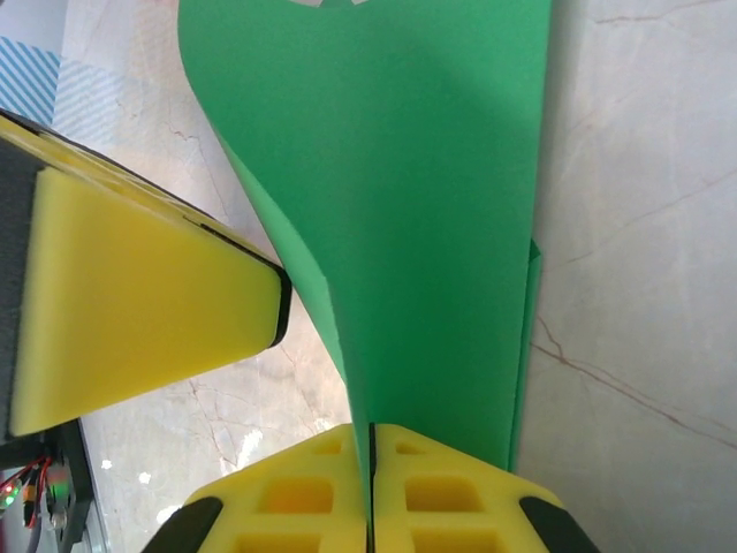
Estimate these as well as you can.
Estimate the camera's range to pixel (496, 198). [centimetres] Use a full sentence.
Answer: Pixel (496, 198) has a depth from the camera of 8.0 cm.
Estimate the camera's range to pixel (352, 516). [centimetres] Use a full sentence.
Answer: Pixel (352, 516) has a depth from the camera of 5.9 cm.
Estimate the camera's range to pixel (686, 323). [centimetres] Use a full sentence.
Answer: Pixel (686, 323) has a depth from the camera of 6.2 cm.
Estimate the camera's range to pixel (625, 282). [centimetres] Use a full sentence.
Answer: Pixel (625, 282) has a depth from the camera of 6.8 cm.
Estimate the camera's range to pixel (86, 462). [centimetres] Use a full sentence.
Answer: Pixel (86, 462) has a depth from the camera of 30.6 cm.
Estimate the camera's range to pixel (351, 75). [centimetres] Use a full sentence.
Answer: Pixel (351, 75) has a depth from the camera of 10.0 cm.
